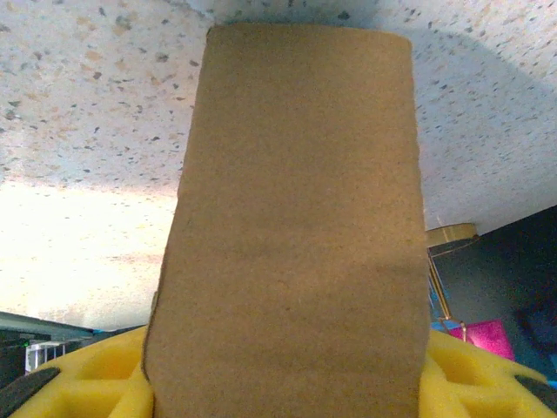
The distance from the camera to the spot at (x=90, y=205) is 17.1cm.
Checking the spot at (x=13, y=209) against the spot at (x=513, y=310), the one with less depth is the spot at (x=13, y=209).
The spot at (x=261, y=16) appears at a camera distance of 9.2cm.
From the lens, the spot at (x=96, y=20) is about 8.2cm away.
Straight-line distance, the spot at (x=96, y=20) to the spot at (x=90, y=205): 11.2cm.
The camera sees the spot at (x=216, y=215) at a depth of 6.9cm.
